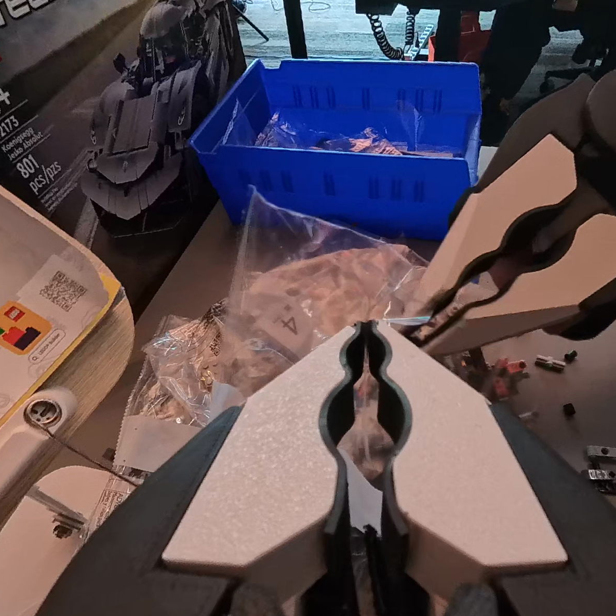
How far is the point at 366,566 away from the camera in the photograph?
247mm

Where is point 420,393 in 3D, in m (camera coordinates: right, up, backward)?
(0.027, -0.021, -0.094)

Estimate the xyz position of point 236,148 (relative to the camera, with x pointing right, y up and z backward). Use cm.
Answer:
(-6.2, 15.0, -45.6)

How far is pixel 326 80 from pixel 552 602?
2.057ft

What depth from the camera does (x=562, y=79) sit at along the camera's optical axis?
214.6 centimetres

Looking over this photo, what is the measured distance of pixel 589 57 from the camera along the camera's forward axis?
6.201 ft

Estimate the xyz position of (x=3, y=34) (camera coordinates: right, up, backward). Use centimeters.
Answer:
(-18.8, 17.0, -33.5)

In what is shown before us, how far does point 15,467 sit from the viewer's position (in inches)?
6.30

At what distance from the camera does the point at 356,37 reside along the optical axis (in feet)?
9.727

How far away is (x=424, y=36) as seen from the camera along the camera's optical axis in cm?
256.8

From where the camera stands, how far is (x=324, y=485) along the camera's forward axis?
72 millimetres

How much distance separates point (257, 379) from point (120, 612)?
0.299 meters

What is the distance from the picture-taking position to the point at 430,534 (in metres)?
0.060

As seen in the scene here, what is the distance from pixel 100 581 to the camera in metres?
0.061
